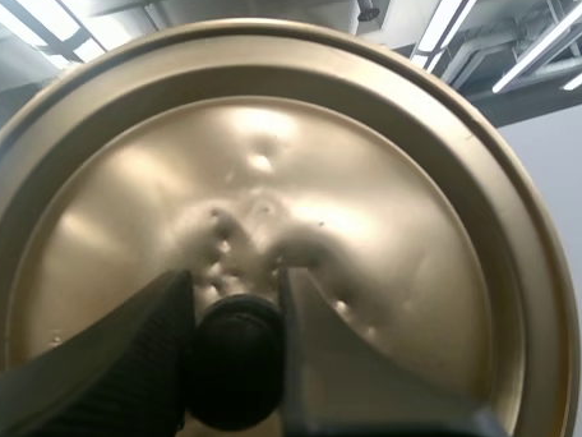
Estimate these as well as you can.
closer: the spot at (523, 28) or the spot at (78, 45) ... The spot at (78, 45)
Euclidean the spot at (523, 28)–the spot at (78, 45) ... 385 cm
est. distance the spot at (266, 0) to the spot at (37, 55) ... 118 cm
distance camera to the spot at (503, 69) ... 480 cm
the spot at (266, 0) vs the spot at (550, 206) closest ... The spot at (550, 206)
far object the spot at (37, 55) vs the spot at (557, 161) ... The spot at (37, 55)
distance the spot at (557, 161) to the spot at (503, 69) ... 489 cm
